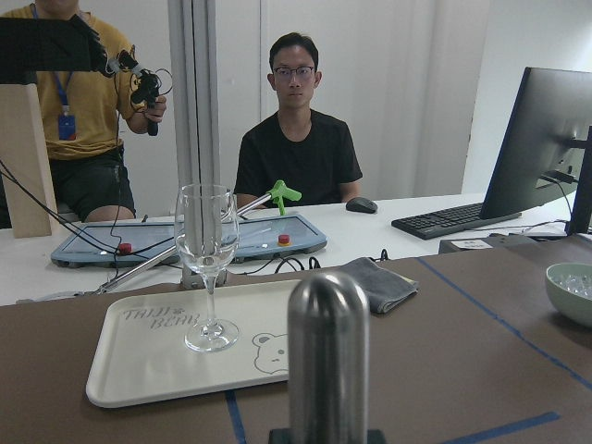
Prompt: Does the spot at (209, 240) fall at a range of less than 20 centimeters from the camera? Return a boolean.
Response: false

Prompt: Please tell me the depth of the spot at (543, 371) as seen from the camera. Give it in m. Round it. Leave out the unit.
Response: 0.51

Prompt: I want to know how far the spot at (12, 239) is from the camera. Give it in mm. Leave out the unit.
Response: 1168

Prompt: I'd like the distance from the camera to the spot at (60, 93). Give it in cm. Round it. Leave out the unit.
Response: 160

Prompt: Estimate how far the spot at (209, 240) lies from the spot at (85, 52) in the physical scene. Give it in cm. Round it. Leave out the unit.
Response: 87

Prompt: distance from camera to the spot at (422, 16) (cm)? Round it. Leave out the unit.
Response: 247

